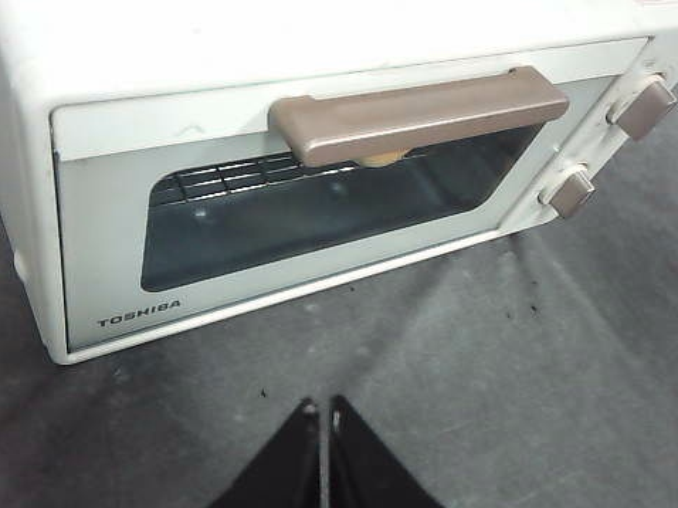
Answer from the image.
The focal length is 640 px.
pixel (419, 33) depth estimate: 26 centimeters
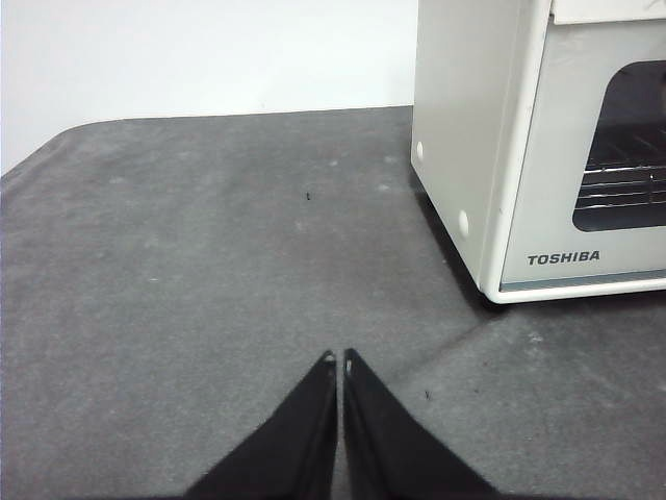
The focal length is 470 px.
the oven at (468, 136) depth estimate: 28 centimeters
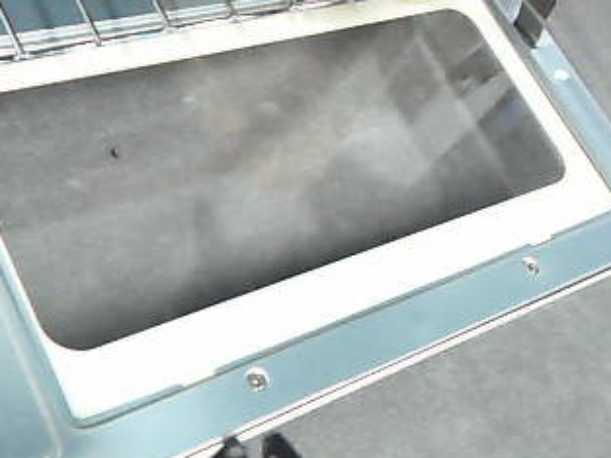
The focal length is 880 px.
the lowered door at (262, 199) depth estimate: 35 centimeters
